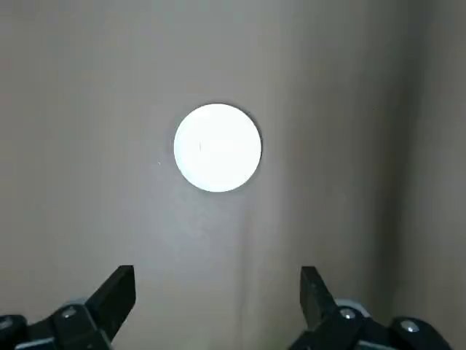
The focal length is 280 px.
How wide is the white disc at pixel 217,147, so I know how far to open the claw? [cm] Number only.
18.6

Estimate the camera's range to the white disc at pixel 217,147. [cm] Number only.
61.1

